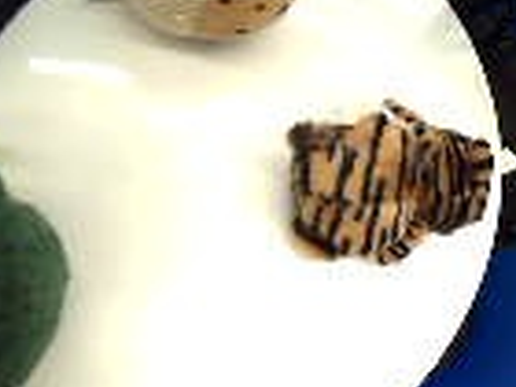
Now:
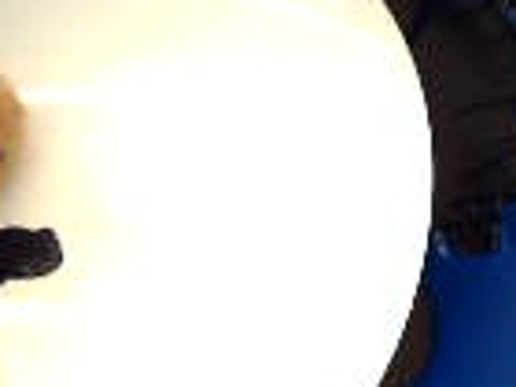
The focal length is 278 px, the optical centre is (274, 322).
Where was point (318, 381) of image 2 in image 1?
[441, 277]
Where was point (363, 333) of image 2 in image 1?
[466, 252]
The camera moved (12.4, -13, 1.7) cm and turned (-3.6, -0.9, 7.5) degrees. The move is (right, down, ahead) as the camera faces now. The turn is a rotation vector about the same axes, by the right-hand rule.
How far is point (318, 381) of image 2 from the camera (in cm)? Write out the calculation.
Match in image 1: (441, 277)
Lens distortion: too large to triangulate
Estimated depth ≈ 22.5 cm
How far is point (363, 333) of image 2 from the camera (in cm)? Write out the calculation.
Match in image 1: (466, 252)
Lens distortion: too large to triangulate
Estimated depth ≈ 23.6 cm
